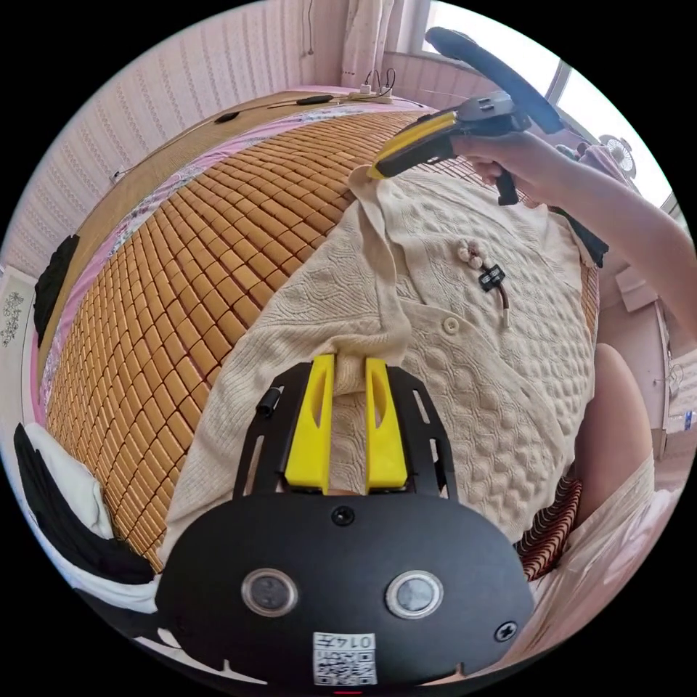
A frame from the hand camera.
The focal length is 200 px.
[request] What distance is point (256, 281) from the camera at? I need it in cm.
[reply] Depth: 20.7 centimetres.
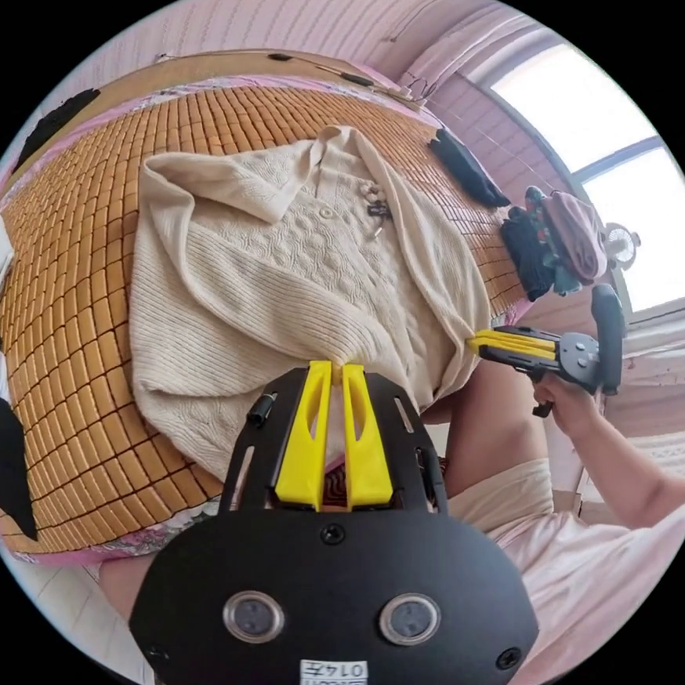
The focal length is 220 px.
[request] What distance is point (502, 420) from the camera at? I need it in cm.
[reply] Depth: 31.5 centimetres.
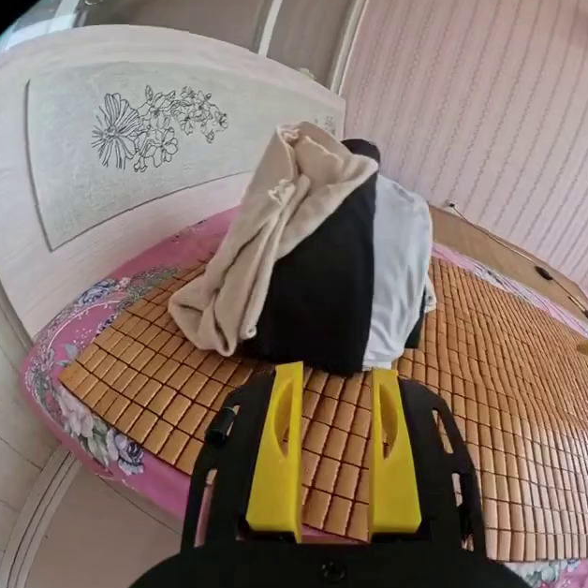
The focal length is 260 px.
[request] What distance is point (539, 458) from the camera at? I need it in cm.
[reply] Depth: 22.9 centimetres.
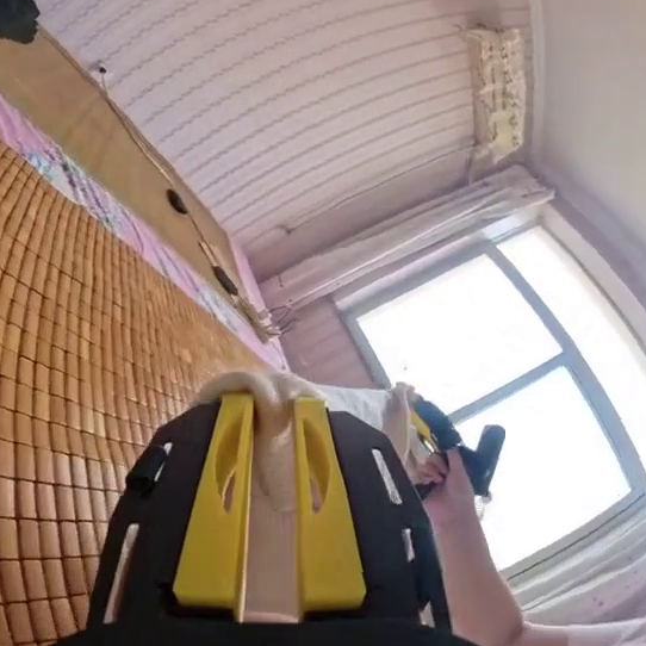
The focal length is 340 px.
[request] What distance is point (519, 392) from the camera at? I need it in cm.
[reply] Depth: 194.6 centimetres.
